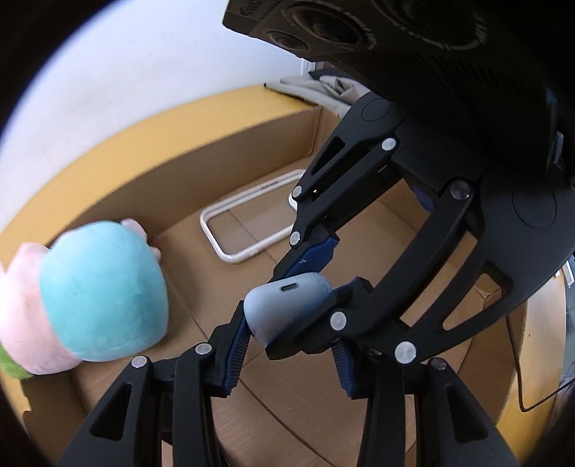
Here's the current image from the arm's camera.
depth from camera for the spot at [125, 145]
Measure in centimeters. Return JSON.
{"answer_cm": 36.7}
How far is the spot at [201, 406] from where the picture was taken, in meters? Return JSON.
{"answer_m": 0.047}
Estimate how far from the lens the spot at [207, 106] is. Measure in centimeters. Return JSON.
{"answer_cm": 46.4}
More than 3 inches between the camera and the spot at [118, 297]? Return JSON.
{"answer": true}
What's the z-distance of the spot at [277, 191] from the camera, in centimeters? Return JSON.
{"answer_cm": 27.4}
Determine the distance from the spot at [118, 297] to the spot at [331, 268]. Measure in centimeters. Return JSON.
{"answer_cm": 19.4}
